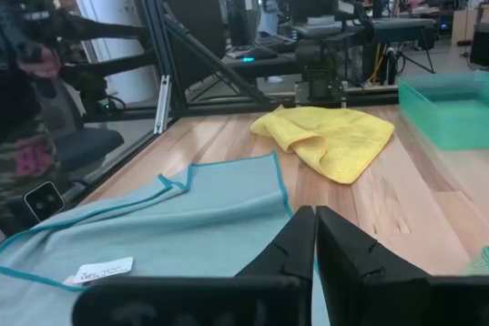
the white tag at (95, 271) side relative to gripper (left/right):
left
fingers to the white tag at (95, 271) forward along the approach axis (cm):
15
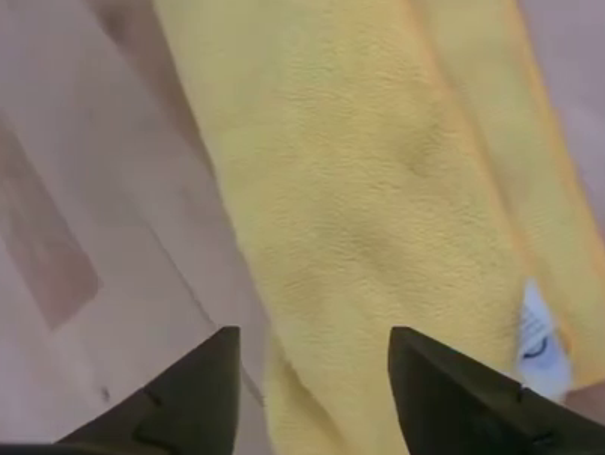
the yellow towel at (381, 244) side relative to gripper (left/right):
right
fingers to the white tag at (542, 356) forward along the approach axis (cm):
5
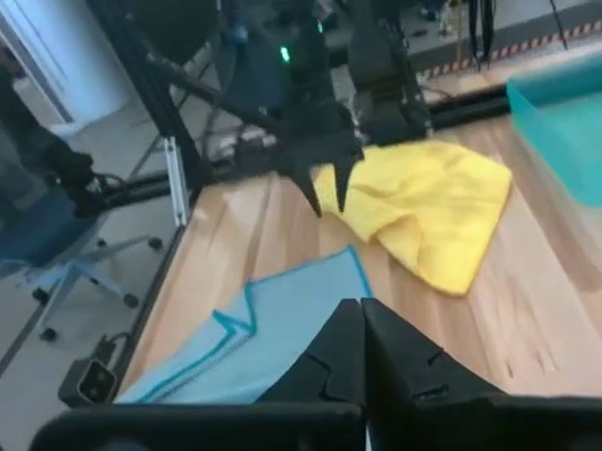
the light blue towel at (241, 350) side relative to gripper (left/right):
left
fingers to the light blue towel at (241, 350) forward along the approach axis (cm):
31
